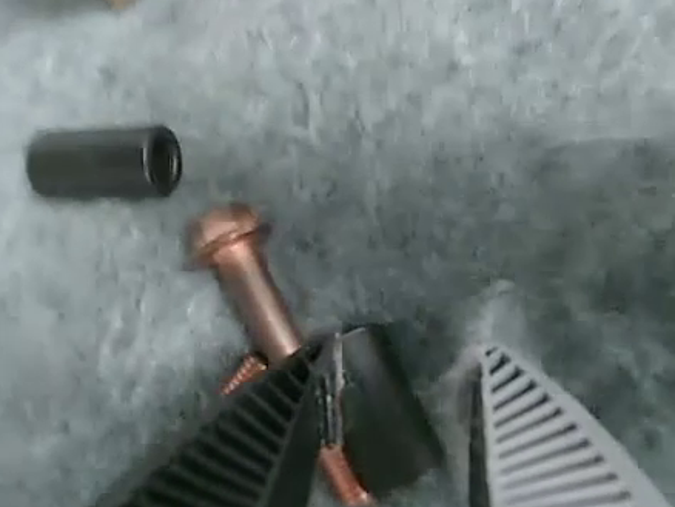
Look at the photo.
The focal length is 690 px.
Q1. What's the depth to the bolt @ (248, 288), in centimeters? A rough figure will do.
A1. 16 cm.

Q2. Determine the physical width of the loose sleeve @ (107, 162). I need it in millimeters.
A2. 17 mm.

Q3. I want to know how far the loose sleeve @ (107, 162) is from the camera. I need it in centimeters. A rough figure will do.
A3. 17 cm.

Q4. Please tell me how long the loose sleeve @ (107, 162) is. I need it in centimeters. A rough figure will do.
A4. 4 cm.

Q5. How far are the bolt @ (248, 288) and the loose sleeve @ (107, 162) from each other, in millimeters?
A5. 46 mm.

